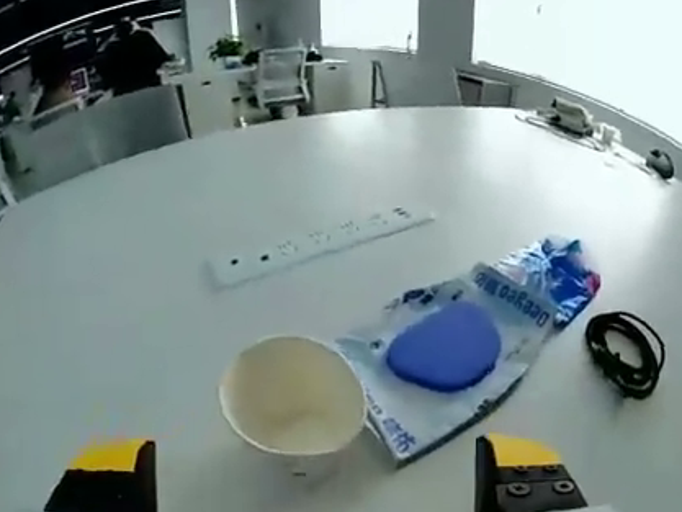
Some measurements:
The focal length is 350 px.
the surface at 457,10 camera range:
220.5 cm.
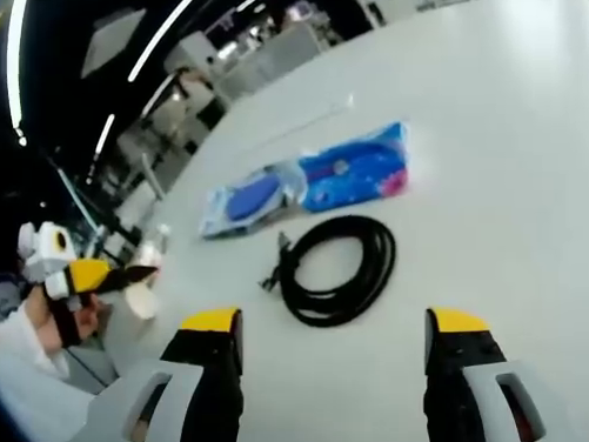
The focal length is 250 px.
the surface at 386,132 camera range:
23.6 cm.
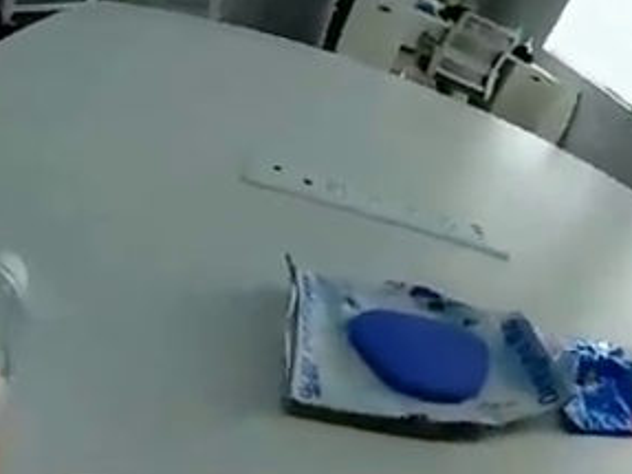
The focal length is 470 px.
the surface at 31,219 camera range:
30.1 cm.
